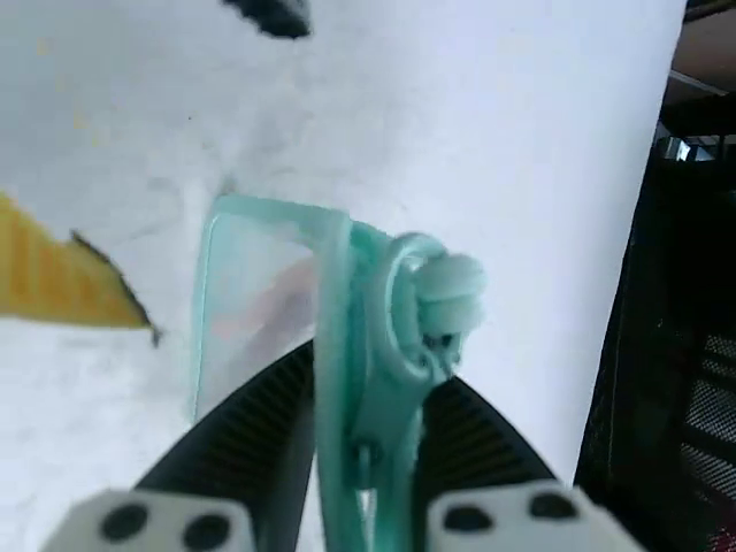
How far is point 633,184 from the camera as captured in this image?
1.378 feet

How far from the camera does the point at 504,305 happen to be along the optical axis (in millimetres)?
371

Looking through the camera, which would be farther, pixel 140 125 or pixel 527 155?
pixel 527 155

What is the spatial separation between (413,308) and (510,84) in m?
0.264

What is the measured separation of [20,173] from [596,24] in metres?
0.356

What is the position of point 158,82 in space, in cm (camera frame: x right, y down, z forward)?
(-9.6, -8.4, 22.5)

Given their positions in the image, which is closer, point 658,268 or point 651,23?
point 651,23

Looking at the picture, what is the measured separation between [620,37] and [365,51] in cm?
21.3

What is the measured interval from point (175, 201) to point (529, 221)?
23.7cm

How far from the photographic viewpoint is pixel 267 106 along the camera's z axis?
253 mm

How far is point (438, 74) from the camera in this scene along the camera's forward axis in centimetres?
30.2

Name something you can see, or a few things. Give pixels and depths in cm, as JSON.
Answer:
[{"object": "pouch", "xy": [266, 299], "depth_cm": 24.4}]

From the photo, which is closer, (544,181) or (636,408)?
(544,181)

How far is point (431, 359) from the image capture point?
11.1 centimetres

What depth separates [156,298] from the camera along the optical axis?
24.4cm

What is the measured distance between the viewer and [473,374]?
0.370 metres

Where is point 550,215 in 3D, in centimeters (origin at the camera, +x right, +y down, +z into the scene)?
(12.4, -4.4, 37.7)

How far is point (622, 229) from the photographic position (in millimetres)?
425
